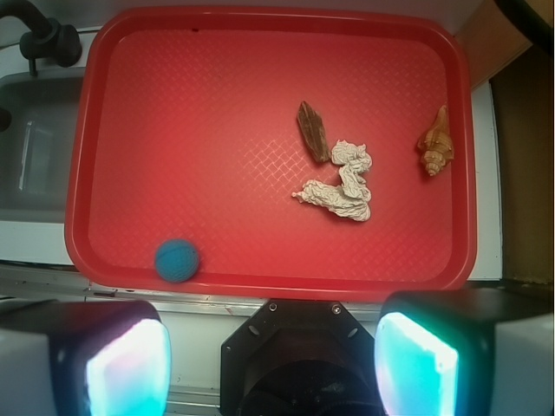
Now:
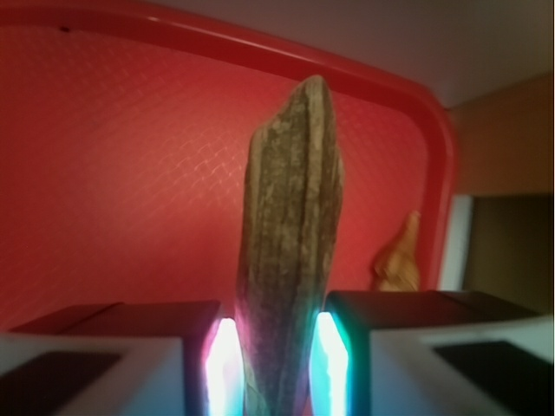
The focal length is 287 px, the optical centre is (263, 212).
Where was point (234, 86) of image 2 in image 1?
[298, 45]
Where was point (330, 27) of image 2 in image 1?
out of view
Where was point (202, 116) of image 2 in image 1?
[281, 65]
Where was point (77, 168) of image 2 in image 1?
[212, 105]
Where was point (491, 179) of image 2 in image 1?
[489, 64]
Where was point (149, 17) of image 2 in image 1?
[244, 14]
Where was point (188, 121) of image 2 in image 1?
[273, 69]
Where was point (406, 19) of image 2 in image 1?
out of view
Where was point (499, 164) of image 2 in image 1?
[491, 51]
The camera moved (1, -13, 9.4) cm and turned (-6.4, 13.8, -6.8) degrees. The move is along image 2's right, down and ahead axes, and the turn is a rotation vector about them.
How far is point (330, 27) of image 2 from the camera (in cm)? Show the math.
In image 1: out of view, so can't triangulate
Depth ≈ 17.6 cm
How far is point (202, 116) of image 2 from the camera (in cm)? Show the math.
In image 1: (281, 65)
Lens distortion: small
With the camera's turn undone = (281, 65) rotated by (6.4, -13.8, 6.8) degrees = (231, 20)
Shift in y = 20 − 116 = -96 px
Pixels from centre = 20 − 212 = -192 px
Depth = (focal length × move down − pixels from centre × move ahead) / shift = (287 × (-13) − (-192) × 9.4) / (-96) = (-3731 − (-1804.8)) / (-96) = -1926.2 / (-96) = 20.1 cm
